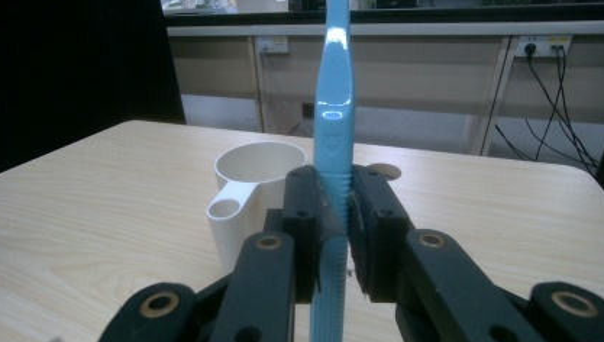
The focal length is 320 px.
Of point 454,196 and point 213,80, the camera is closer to point 454,196.
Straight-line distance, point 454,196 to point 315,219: 346 mm.
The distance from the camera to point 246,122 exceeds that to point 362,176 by 2335 mm.
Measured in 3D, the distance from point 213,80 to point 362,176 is 1910 mm.
